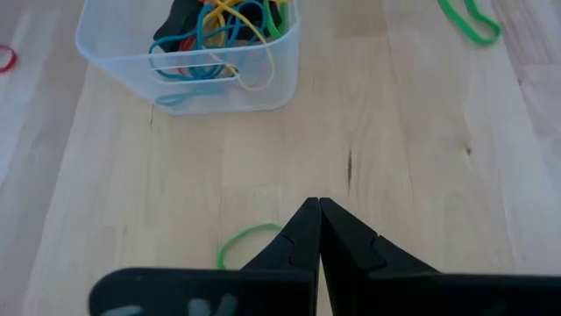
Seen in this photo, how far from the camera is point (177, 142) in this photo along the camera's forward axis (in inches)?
9.20

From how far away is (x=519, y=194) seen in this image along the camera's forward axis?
7.65 inches

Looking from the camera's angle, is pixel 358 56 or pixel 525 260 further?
pixel 358 56

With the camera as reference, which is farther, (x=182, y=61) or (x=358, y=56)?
(x=358, y=56)

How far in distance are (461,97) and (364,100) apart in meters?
0.076

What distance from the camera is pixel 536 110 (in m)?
0.214

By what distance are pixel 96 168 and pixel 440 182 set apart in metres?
0.269

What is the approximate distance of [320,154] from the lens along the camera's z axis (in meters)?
0.218

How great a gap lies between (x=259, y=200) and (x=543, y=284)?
0.184 metres

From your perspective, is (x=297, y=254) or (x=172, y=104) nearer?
(x=297, y=254)

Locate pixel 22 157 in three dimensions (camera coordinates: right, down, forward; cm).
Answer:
(-22.6, -0.3, 24.3)

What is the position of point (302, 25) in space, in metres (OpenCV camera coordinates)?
(0.018, -0.126, 0.263)

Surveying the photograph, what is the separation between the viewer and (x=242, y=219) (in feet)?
0.680

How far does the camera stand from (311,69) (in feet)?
0.803

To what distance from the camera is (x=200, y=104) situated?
0.762 ft

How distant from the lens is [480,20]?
246 millimetres

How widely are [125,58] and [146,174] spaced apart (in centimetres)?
9.4

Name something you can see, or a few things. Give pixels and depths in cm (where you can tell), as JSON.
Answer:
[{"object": "bin", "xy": [188, 53], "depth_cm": 16.2}, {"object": "green band", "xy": [246, 241]}]
